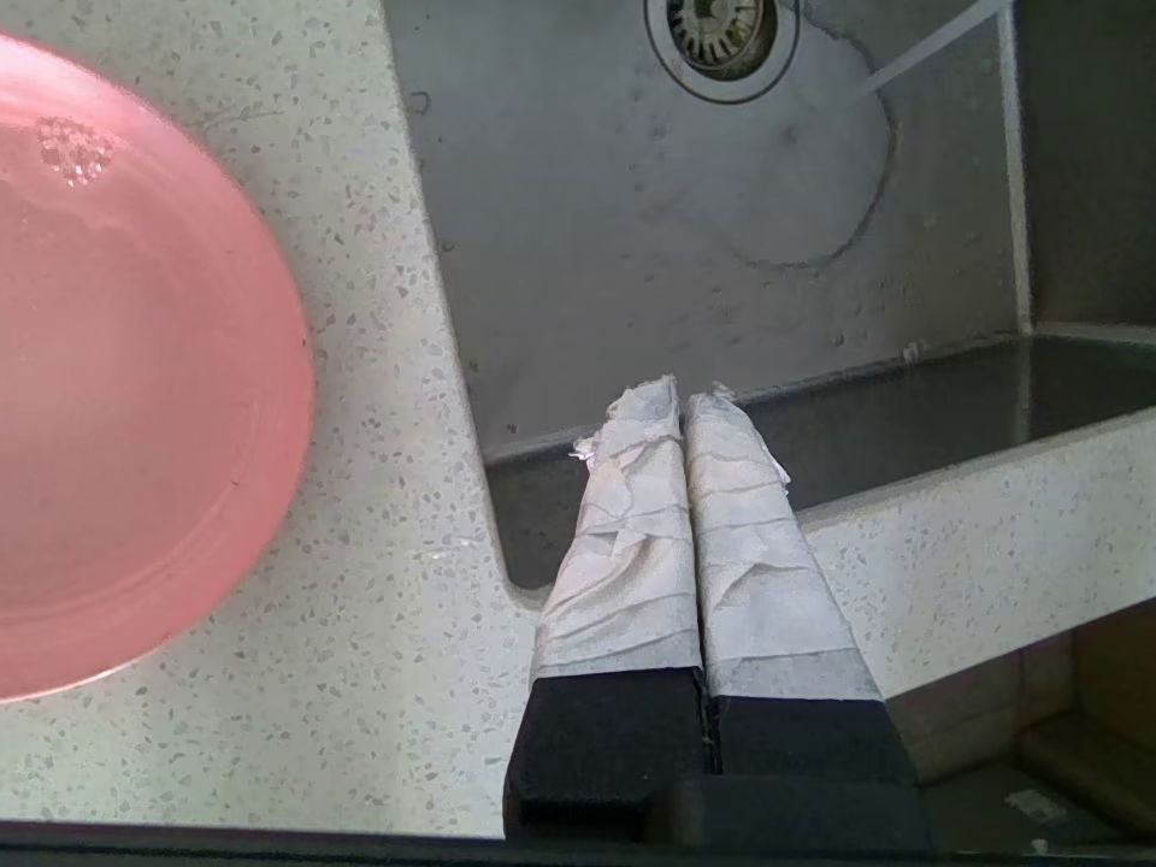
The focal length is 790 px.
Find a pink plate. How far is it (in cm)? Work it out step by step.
Pixel: (69, 359)
Edge pixels: (69, 62), (69, 684)
Apparent size = 684 − 62 = 622 px
Real size ≈ 18.5 cm
Distance = focal length × real size ÷ apparent size = 790 × 18.5 ÷ 622 = 23.5 cm
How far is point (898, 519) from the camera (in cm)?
36.7
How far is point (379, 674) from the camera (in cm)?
30.3
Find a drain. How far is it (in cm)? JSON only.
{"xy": [721, 40], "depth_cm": 54.9}
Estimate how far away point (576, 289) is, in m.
0.54
